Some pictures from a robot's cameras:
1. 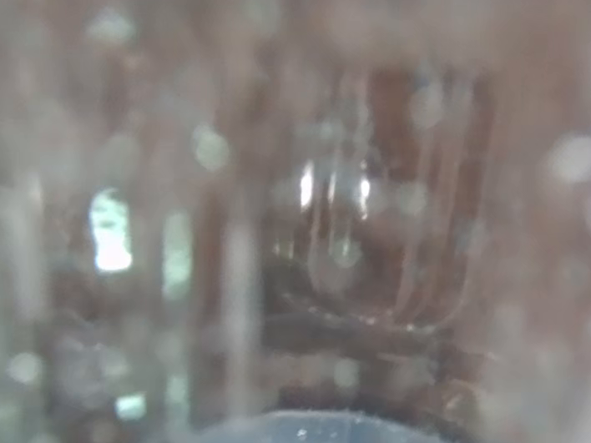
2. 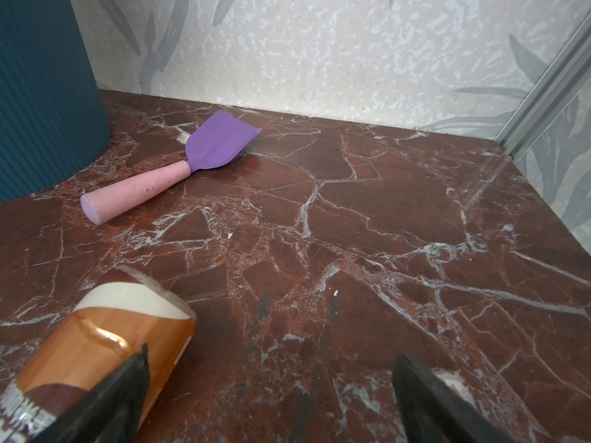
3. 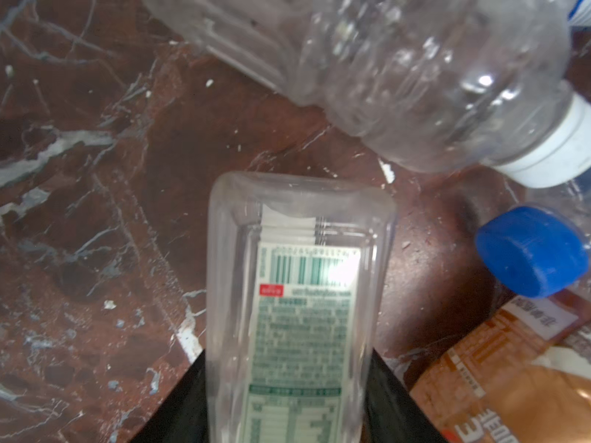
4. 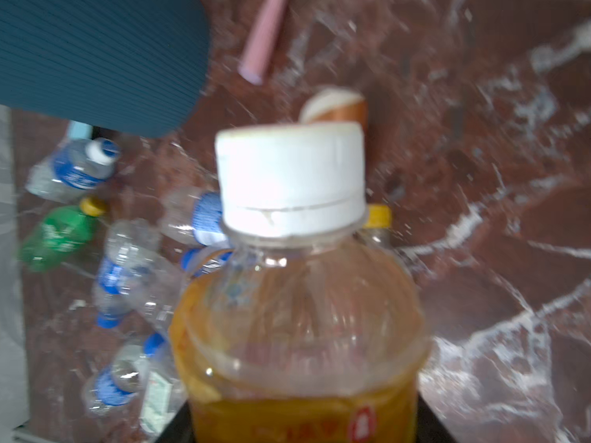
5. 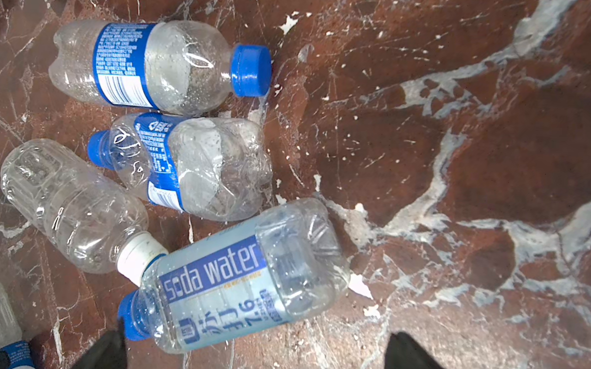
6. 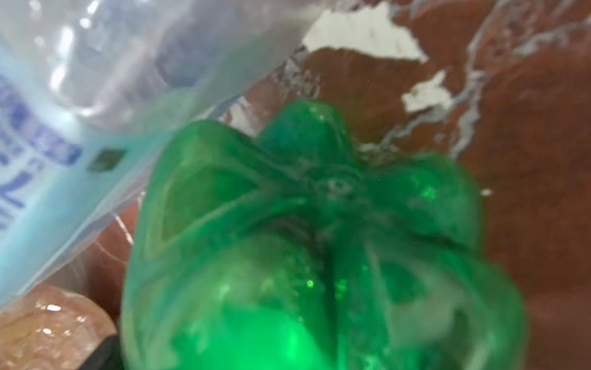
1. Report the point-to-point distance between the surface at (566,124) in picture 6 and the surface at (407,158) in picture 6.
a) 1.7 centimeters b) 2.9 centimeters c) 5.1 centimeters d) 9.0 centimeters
b)
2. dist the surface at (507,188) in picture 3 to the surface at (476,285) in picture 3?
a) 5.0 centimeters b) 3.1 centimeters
a)
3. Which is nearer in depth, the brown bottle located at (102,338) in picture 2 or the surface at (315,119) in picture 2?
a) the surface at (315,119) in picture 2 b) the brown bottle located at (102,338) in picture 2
b)
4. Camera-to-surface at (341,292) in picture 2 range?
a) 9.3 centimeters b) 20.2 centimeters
b)
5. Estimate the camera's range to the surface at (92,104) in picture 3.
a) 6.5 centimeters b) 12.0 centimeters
b)
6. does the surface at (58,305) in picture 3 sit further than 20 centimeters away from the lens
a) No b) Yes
a)
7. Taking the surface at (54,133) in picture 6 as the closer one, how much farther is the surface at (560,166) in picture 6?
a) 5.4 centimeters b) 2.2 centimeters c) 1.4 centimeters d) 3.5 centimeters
d)
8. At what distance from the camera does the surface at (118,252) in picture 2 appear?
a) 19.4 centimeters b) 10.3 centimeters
a)
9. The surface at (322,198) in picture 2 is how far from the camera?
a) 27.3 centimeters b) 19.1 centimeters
a)
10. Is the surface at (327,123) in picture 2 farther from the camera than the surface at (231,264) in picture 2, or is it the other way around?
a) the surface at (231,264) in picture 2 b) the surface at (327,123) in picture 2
b)
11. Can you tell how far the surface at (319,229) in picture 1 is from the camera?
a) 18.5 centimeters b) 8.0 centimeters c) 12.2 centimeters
b)
